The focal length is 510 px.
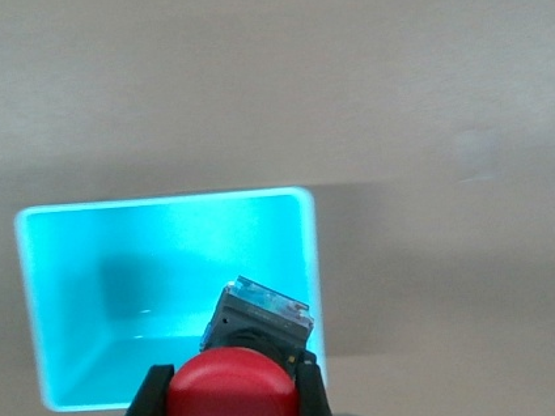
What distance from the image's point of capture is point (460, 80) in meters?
0.30

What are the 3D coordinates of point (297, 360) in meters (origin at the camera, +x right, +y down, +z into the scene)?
(0.007, 0.055, 0.182)

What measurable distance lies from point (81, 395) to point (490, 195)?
267 millimetres

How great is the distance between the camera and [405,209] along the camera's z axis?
0.32m

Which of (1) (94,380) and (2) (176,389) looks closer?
(2) (176,389)

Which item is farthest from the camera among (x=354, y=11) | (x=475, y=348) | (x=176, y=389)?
(x=475, y=348)

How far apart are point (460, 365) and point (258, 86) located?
221mm

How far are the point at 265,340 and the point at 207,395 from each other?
3.6cm

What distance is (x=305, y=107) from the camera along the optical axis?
0.30 m

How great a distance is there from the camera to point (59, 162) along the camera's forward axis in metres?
0.31

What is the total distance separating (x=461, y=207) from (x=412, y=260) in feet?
0.15

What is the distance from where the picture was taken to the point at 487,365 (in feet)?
1.09

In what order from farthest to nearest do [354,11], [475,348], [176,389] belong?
[475,348], [354,11], [176,389]

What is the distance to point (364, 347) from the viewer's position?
332 mm

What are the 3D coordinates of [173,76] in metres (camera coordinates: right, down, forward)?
(-0.063, -0.079, 0.302)

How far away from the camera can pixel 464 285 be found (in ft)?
1.06

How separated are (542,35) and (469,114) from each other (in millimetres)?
60

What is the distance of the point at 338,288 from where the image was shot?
32.5 centimetres

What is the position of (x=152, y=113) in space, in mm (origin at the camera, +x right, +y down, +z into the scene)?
(-76, -58, 307)

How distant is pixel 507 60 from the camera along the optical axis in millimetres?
297

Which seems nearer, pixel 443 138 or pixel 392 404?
pixel 443 138

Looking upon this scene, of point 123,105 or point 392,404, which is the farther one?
point 392,404

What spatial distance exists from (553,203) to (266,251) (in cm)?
17.9
